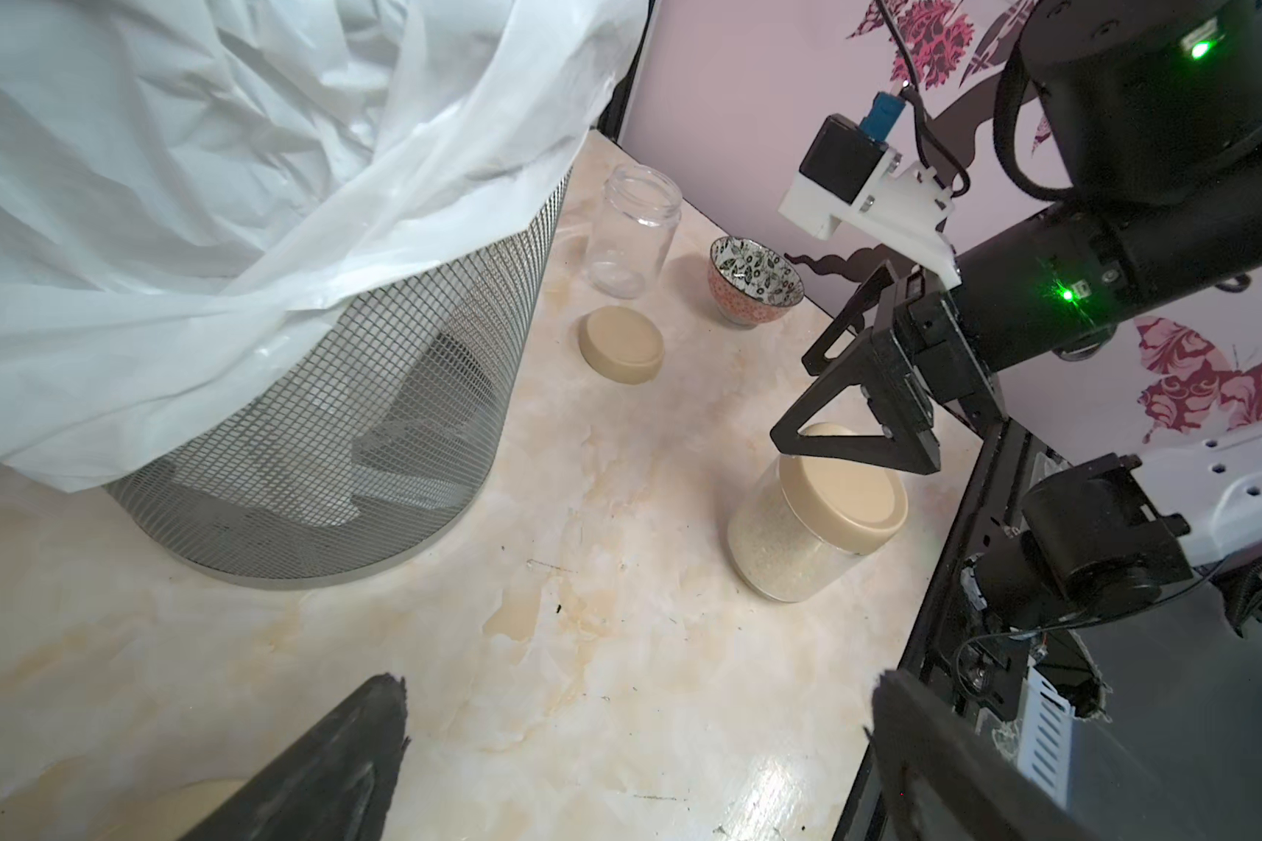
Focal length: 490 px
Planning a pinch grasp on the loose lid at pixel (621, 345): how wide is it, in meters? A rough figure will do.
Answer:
Around 0.08 m across.
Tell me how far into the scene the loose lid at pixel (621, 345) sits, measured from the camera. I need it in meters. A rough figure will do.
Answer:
About 0.45 m from the camera.
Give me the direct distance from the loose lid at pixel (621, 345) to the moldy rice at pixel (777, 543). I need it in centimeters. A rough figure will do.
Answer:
approx 22 cm
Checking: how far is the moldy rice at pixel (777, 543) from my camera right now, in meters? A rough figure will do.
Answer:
It's roughly 0.33 m from the lens.
